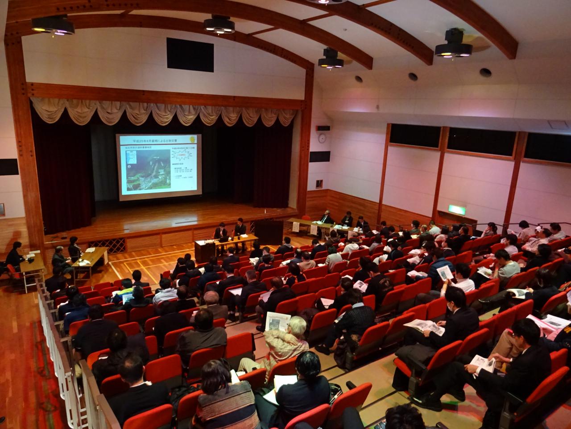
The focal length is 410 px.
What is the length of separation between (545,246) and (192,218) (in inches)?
378

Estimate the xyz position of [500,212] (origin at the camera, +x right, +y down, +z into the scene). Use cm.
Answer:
(551, -6, 1055)

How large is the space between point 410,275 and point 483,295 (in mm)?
1257

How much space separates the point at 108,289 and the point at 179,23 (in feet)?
24.0

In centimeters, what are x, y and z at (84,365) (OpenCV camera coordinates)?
(-165, 123, 337)

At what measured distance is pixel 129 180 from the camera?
12.8m

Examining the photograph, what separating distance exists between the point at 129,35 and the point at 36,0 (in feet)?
9.63

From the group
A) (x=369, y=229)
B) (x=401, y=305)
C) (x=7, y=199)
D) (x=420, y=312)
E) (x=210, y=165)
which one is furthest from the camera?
(x=210, y=165)

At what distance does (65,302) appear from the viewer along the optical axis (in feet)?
20.5

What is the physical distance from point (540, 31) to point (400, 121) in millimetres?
5305

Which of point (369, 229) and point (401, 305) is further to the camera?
point (369, 229)

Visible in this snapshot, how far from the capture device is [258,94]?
12719mm

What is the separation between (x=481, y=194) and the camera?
10938mm

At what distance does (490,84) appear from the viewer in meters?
9.65

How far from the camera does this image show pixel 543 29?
7.34 meters

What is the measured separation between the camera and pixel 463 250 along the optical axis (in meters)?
8.40

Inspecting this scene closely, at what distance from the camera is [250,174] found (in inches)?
598

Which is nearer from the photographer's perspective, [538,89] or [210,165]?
[538,89]

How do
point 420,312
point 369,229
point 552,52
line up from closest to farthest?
1. point 420,312
2. point 552,52
3. point 369,229

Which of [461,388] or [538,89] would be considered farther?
[538,89]

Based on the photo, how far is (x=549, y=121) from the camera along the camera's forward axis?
8.80m

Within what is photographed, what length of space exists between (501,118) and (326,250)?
518cm

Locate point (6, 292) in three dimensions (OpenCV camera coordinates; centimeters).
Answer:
(-581, 161, 856)
